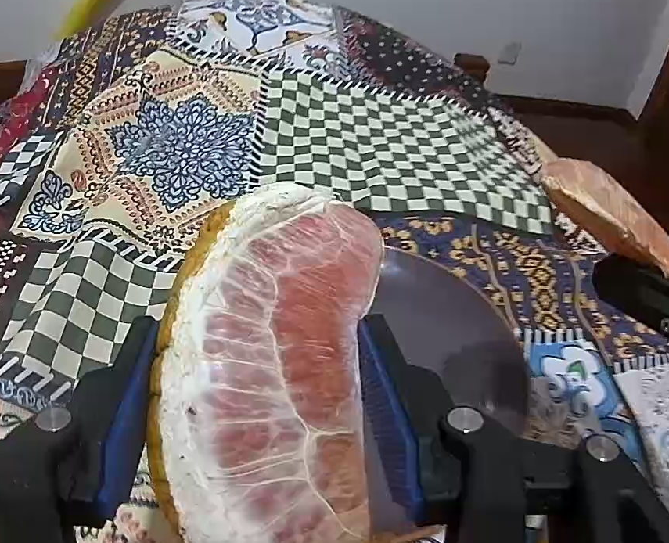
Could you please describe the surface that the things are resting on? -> They are on a surface covered with a colourful patchwork-patterned cloth that includes checkered and floral designs.
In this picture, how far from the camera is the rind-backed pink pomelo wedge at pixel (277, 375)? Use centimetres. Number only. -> 10.2
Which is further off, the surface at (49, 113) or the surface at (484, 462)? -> surface at (49, 113)
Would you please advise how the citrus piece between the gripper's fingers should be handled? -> Please hold it gently but securely, as squeezing too hard could crush the soft flesh and release juice.
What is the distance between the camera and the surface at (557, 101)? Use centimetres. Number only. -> 180.8
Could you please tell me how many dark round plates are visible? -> Just one.
